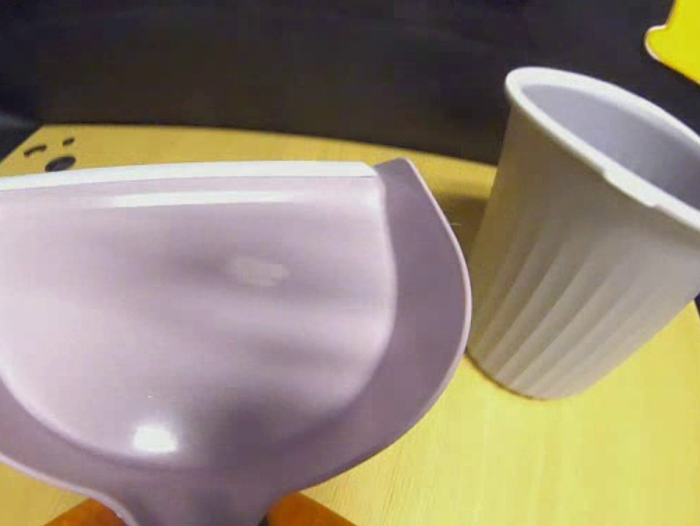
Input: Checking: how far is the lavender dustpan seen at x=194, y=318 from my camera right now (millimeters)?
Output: 148 mm
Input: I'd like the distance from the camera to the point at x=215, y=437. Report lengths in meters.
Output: 0.132 m
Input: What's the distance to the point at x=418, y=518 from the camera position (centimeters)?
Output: 24.6 cm
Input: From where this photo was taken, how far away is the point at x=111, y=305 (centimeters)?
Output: 14.2 cm
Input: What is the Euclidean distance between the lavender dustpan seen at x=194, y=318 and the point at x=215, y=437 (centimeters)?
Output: 4.8 cm
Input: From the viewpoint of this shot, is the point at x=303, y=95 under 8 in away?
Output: No
